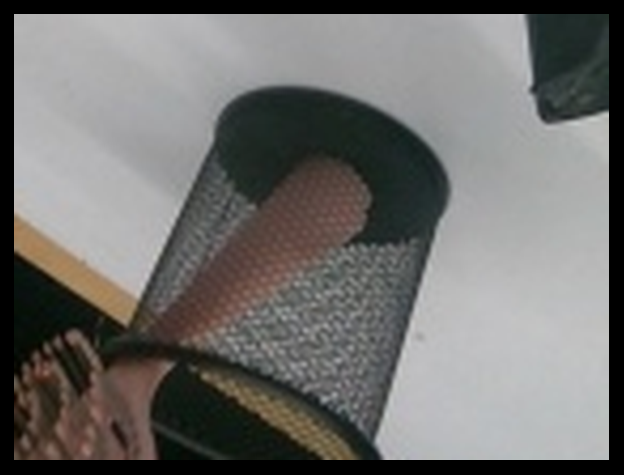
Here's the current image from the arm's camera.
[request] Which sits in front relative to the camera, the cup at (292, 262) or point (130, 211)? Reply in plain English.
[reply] Of the cup at (292, 262) and point (130, 211), the one in front from the camera's view is the cup at (292, 262).
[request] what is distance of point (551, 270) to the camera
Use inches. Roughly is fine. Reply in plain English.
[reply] Point (551, 270) sits 13 in from the camera.
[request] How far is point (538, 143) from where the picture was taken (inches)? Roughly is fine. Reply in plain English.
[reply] The distance from the camera to point (538, 143) is 11 in.
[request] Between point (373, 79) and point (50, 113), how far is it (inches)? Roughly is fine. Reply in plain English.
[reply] Straight-line distance, point (50, 113) to point (373, 79): 6 in.
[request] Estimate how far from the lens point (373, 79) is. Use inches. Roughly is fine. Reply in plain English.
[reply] The depth at point (373, 79) is 11 in.
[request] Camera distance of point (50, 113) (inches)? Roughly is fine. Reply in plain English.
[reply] From the lens, point (50, 113) is about 14 in away.
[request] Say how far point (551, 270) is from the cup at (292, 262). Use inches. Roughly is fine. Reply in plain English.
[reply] Straight-line distance, point (551, 270) to the cup at (292, 262): 5 in.
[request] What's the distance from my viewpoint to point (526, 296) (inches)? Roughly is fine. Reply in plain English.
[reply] From the lens, point (526, 296) is about 14 in away.
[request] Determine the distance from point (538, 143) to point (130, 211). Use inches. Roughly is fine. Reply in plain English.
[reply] Measured point to point, point (538, 143) and point (130, 211) are 8 in apart.
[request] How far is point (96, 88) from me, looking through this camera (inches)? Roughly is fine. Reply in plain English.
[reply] Seen from the camera, point (96, 88) lies at a depth of 13 in.
